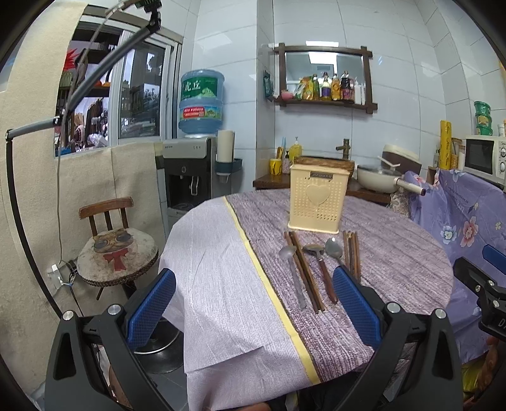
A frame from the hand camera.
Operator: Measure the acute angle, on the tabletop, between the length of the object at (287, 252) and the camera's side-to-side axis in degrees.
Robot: around 84°
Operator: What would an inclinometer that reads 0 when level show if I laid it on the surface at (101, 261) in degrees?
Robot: around 3°
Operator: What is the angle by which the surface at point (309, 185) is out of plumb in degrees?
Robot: around 0°
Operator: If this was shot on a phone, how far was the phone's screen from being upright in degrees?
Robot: around 18°
